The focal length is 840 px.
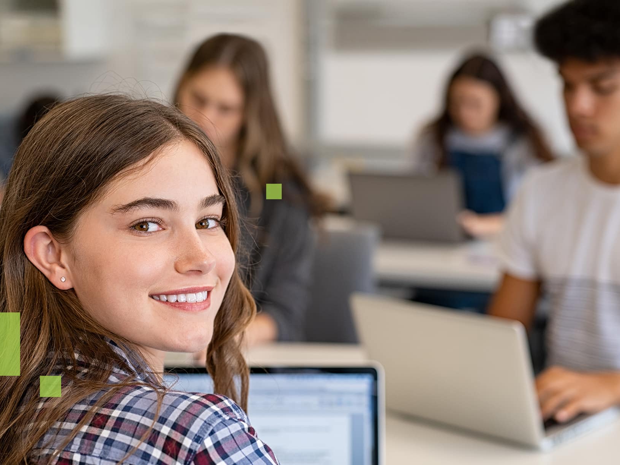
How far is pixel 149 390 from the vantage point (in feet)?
2.27

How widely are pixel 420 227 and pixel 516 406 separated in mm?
1722

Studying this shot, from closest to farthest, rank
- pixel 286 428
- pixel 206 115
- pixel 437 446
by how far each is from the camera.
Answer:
pixel 286 428
pixel 437 446
pixel 206 115

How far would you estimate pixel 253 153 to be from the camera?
1.87 meters

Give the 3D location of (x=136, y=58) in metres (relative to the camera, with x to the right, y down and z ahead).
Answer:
(-1.12, -1.13, 5.40)

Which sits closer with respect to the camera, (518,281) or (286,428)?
(286,428)

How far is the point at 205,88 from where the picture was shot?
182 centimetres

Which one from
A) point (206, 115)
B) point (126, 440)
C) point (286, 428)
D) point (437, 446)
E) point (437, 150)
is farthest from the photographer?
point (437, 150)

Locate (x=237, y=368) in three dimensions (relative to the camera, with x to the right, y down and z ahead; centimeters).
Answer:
(-8, 15, 94)

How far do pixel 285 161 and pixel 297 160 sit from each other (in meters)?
0.15

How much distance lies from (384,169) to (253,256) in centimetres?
376

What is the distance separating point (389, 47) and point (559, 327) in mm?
3456

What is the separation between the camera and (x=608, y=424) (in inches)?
56.6

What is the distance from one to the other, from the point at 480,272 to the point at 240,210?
1.76 metres

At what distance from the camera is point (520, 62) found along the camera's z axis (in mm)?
4834

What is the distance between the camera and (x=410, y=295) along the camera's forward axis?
3.10 m

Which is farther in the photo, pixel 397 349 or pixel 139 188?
pixel 397 349

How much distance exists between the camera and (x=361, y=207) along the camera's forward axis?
3.02 meters

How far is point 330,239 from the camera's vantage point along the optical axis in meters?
2.22

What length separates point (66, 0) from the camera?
204 inches

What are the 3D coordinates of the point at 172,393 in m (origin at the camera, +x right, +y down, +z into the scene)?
(-0.11, 0.13, 0.69)

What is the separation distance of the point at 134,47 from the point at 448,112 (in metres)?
2.39
